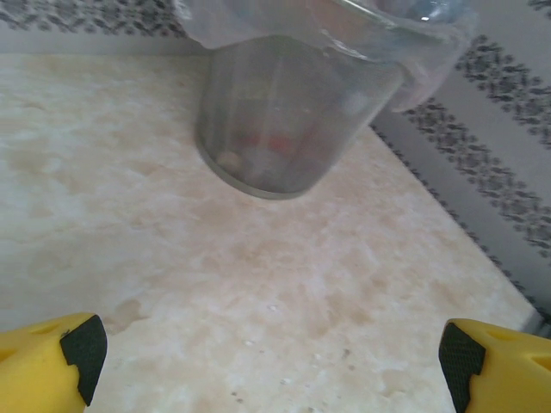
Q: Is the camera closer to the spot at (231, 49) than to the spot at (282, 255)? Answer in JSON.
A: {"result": true}
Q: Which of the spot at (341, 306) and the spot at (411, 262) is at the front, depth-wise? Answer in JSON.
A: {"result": "spot at (341, 306)"}
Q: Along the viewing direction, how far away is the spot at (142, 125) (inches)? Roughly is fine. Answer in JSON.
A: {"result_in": 19}
